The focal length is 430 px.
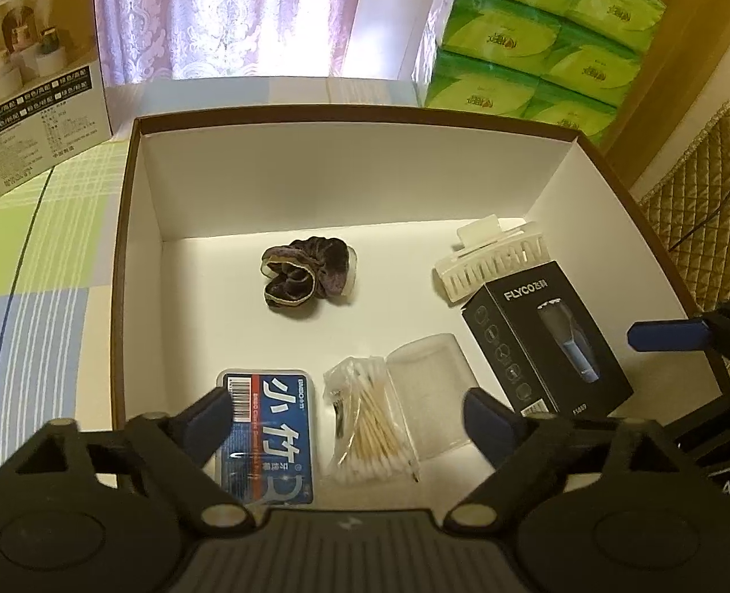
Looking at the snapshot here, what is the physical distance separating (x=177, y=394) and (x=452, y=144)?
255mm

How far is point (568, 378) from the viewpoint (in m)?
0.263

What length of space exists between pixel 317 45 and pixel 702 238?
119.5 centimetres

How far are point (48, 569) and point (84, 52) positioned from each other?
0.378m

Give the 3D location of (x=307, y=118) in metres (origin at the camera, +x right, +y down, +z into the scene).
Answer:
(-0.035, -0.110, 0.246)

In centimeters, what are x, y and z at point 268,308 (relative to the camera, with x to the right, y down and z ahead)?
(-6.7, 0.8, 29.2)

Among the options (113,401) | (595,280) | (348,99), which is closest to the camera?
(113,401)

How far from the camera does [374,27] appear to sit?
1.083 meters

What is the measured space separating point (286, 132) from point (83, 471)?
23.0 cm

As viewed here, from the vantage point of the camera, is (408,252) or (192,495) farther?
(408,252)

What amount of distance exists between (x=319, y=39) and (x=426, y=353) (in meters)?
1.229

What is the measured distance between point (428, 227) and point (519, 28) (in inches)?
10.28

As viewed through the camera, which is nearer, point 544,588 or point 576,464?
point 544,588

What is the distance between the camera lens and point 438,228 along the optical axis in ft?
1.206

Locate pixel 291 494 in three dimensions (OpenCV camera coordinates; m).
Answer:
(-0.038, 0.104, 0.204)

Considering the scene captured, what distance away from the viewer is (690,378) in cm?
23.2

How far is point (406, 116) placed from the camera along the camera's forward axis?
0.265 m

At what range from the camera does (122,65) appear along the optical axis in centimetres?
97.1

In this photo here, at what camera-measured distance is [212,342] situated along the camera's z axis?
270 mm

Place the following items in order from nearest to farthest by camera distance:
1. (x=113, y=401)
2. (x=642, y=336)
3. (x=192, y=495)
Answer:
(x=192, y=495), (x=113, y=401), (x=642, y=336)

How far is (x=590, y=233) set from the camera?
32.4 cm

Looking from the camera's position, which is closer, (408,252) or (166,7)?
(408,252)

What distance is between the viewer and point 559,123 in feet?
1.573
